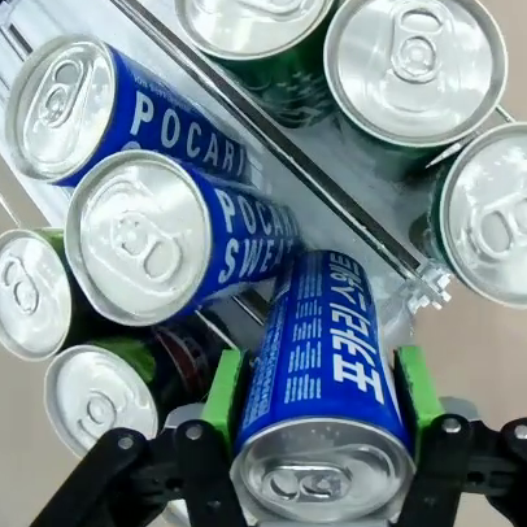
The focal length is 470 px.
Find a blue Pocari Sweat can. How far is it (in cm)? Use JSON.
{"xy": [322, 365], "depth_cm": 11.9}
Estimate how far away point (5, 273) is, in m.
0.157
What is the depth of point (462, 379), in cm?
26.5
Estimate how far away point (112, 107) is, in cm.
11.8
